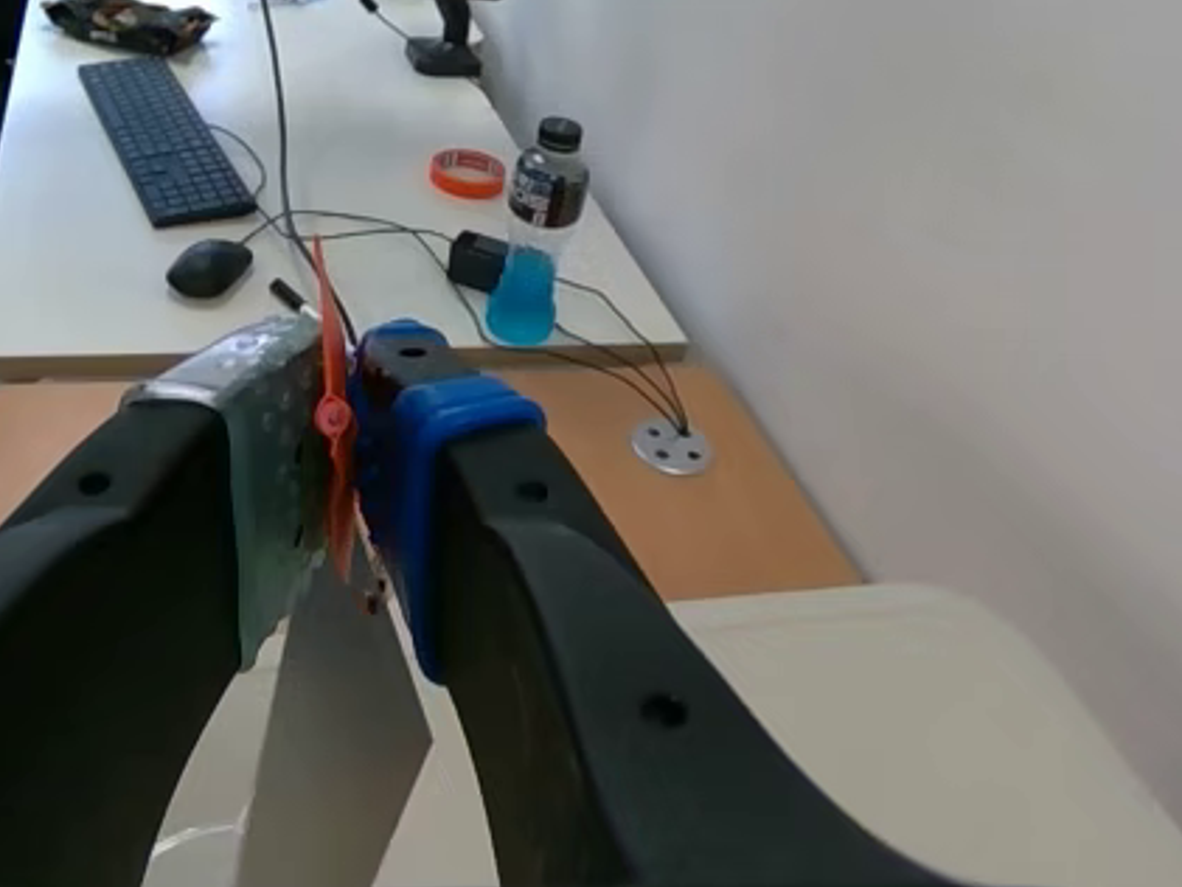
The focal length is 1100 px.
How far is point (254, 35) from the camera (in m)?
1.600
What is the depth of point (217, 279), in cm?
106.0
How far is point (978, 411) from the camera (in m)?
0.777
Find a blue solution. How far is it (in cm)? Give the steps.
Location: (520, 315)
Edge pixels: (520, 248), (520, 343)
Apparent span = 343 − 248 = 95 px
Real span ≈ 9.3 cm
Depth = focal length × real span / apparent span = 1100 × 9.3 / 95 = 107.7 cm
